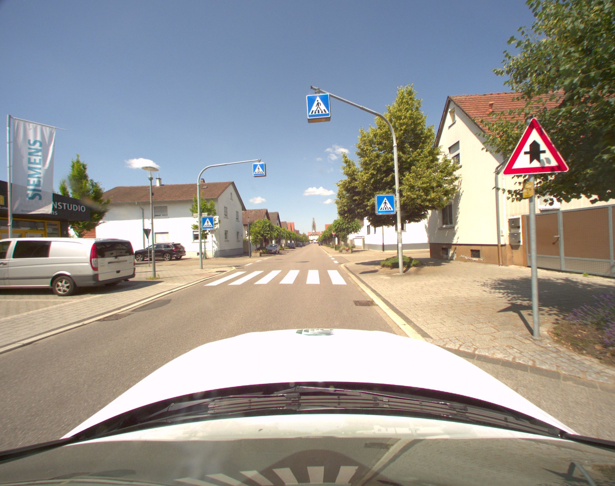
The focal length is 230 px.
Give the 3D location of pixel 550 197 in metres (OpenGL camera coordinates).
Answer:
(4.19, 0.78, -3.89)

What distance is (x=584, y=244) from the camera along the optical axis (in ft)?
20.7

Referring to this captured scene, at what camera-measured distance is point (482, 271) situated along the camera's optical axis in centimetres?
819

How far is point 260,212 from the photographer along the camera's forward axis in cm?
4900

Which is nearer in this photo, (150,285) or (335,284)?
(335,284)

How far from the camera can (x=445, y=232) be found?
1282 cm

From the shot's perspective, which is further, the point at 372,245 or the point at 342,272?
the point at 372,245

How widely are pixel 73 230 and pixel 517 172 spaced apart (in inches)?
971

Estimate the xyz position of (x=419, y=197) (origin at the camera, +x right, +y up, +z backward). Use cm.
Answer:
(456, 182, -928)

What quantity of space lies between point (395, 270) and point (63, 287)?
1218 centimetres

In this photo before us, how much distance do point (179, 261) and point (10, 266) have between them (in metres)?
15.0

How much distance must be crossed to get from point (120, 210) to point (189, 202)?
25.9 ft

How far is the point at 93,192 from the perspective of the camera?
17.6m

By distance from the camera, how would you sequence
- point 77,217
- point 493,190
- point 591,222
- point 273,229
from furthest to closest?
point 273,229 > point 77,217 > point 591,222 > point 493,190

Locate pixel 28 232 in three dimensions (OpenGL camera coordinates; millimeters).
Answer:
(-15979, 577, -13510)

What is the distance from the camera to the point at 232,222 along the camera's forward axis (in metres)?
30.3

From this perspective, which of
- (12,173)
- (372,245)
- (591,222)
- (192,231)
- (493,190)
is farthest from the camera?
(372,245)

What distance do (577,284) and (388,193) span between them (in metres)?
6.92

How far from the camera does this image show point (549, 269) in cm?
764

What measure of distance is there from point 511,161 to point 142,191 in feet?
115

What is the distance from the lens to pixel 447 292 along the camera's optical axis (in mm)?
6051

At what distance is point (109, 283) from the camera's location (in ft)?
28.0

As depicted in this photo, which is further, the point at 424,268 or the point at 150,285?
the point at 424,268
